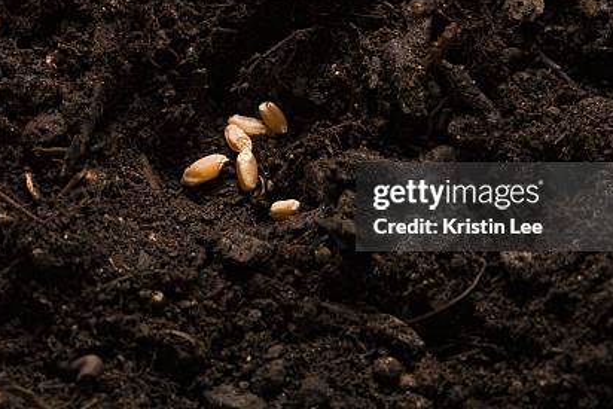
Operator: How far should the jaws open to grab the cluster of seeds? I need it in centimeters.
Robot: 1.4 cm
Operator: Tell me the distance from the camera to the cluster of seeds. I need it in centimeters.
Robot: 25.3 cm
